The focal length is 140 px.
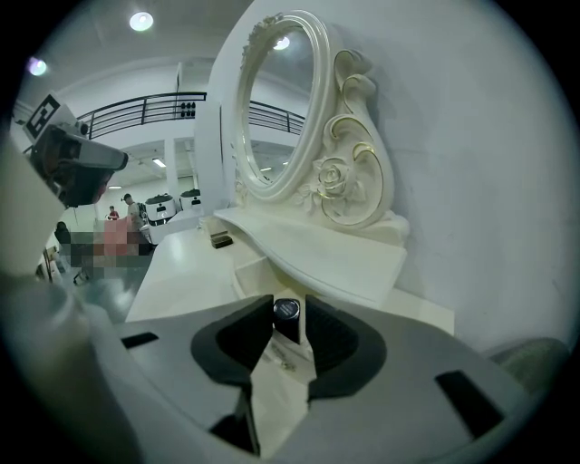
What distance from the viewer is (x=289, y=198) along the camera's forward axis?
344 millimetres

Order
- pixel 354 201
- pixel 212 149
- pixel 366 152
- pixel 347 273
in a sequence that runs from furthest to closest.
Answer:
1. pixel 212 149
2. pixel 354 201
3. pixel 366 152
4. pixel 347 273

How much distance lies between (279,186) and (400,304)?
367 mm

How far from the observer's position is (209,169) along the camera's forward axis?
114.8 centimetres

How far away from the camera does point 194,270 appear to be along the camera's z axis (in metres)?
0.319

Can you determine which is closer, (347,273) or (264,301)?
(264,301)

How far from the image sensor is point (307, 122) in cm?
22.2

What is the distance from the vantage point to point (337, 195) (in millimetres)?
220

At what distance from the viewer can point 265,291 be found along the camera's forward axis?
0.218 metres

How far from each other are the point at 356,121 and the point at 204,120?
1538 mm

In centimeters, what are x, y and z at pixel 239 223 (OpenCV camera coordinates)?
(-14.5, -2.0, 38.2)

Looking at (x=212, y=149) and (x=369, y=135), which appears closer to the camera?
(x=369, y=135)

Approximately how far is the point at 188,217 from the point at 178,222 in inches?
4.59

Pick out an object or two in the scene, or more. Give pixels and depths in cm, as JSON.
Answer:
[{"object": "dark makeup tube", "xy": [287, 316], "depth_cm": 10.0}]

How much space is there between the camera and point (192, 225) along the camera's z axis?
1.175 meters

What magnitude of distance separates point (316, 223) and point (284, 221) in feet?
0.322

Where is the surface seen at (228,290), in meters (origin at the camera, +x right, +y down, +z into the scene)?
(-0.127, 0.125, 0.256)

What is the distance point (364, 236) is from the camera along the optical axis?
0.209m
